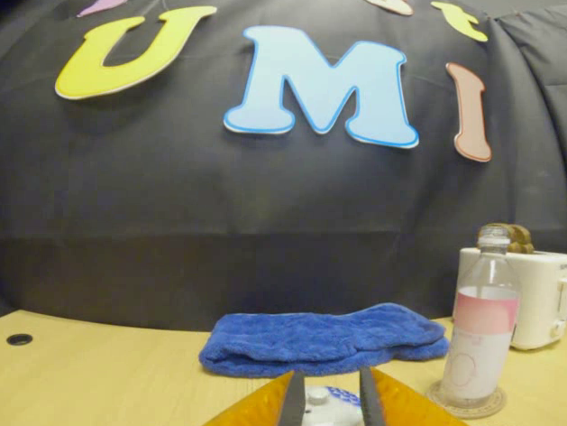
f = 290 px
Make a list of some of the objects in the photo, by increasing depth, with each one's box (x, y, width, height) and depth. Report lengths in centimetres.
1. pink label bottle: [440, 225, 79, 183], 21.8 cm
2. blue towel: [199, 303, 249, 74], 33.6 cm
3. blue letter M: [224, 25, 194, 123], 51.0 cm

